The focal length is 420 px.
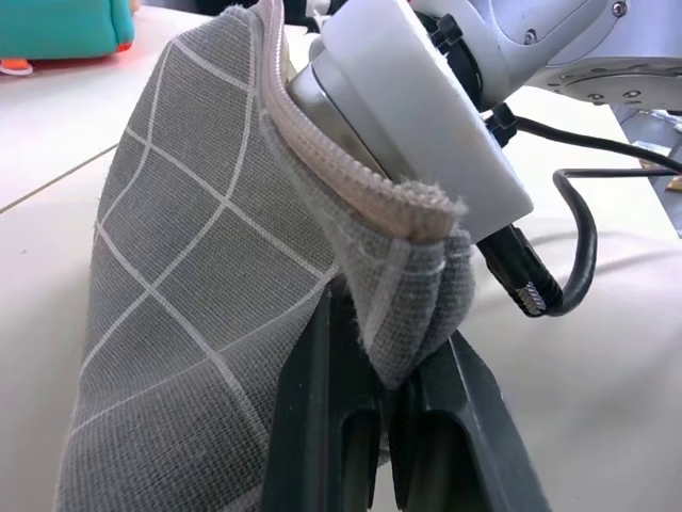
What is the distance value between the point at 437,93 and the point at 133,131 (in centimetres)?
11.4

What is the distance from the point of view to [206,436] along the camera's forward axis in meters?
0.075

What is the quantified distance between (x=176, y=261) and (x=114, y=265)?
28 mm

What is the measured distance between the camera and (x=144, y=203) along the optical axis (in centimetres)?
13.3

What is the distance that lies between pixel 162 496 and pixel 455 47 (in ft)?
0.414

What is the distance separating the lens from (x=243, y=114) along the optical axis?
4.63 inches

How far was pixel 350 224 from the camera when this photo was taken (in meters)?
0.062

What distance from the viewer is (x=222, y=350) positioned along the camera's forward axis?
9.6 centimetres

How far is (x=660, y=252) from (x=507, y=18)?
0.277 meters

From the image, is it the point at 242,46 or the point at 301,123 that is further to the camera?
the point at 242,46

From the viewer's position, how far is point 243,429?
0.077 meters

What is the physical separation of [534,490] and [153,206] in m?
0.123

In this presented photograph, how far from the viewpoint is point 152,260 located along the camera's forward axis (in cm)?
12.5

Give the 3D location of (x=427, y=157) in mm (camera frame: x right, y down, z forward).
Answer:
(17, -19, 81)

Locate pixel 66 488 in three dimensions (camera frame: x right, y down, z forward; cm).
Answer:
(-5.0, 4.2, 7.5)

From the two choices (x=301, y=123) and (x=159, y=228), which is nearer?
(x=301, y=123)

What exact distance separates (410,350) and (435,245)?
0.016 m

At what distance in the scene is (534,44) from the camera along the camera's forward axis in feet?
0.404

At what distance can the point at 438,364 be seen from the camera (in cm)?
6.2

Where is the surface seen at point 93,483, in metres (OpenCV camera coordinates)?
(-0.043, 0.039, 0.072)
